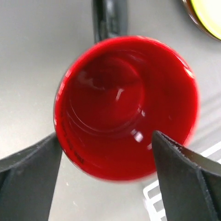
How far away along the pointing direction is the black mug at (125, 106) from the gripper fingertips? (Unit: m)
0.057m
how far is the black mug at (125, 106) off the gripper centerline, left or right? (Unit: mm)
right 17mm
